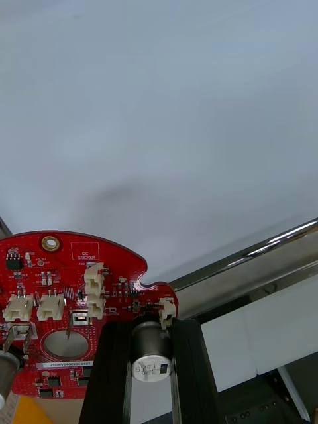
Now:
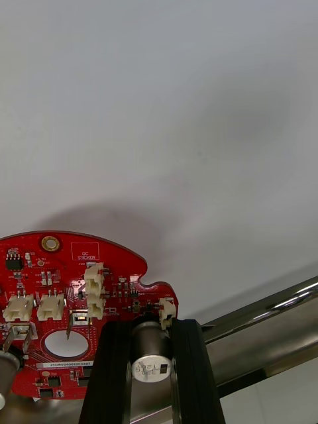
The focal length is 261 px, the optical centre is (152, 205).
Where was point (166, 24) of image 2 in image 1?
[175, 36]
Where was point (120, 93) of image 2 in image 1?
[142, 86]
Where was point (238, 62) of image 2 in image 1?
[227, 62]
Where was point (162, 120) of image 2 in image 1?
[172, 105]
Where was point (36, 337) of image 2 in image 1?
moved
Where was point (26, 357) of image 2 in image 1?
moved
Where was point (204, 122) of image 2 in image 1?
[202, 107]
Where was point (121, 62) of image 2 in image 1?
[143, 63]
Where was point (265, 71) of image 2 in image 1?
[246, 69]
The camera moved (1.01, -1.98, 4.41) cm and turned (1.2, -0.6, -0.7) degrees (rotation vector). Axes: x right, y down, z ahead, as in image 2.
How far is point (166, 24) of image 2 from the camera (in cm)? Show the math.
Match in image 1: (175, 36)
Lens distortion: small
Without the rotation = (175, 36) rotated by (-1.2, 0.6, 0.7) degrees = (179, 44)
Shift in y = 44 − 24 = 20 px
Pixels from centre = 44 − 205 = -161 px
Depth = (focal length × move down − pixels from centre × move ahead) ÷ shift = (261 × (-1.98) − (-161) × 4.41) ÷ 20 = (-516.78 − (-710.01)) ÷ 20 = 193.23 ÷ 20 = 9.7 cm
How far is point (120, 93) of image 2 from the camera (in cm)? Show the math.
Match in image 1: (142, 86)
Lens distortion: small
Without the rotation = (142, 86) rotated by (-1.2, 0.6, 0.7) degrees = (146, 92)
Shift in x = 146 − 120 = 26 px
Pixels from centre = 146 − 152 = -6 px
Depth = (focal length × move right − pixels from centre × move ahead) ÷ shift = (261 × 1.01 − (-6) × 4.41) ÷ 26 = (263.61 − (-26.46)) ÷ 26 = 290.07 ÷ 26 = 11.2 cm
